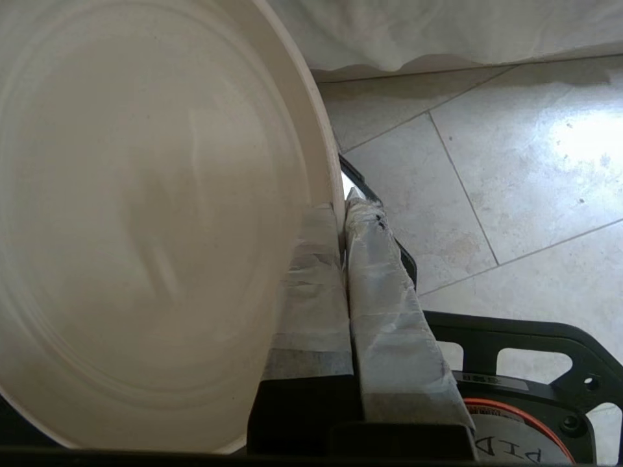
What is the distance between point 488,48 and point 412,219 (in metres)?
0.397

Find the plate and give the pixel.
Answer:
[109,220]

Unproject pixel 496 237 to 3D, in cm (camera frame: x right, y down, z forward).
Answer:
(35.9, 0.7, 80.6)

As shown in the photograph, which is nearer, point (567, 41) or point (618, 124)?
point (567, 41)

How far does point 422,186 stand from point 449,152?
0.082m

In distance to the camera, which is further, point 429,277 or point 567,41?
point 429,277

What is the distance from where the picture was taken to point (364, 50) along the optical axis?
1.708 ft

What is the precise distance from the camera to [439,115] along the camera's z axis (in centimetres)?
80.2

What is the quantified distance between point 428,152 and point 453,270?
0.242 metres

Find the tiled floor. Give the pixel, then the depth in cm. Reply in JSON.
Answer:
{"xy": [538, 195], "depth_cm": 77.5}

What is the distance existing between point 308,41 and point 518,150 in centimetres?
48.3

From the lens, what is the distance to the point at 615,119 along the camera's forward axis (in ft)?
2.376

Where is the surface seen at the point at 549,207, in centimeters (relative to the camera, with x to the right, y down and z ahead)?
(44.2, -4.9, 77.3)

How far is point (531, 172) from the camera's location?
773 millimetres

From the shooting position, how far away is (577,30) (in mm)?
453

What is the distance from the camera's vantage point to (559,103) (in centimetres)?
74.4

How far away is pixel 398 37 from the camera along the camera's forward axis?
0.492 meters

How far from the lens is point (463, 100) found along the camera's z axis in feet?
2.580
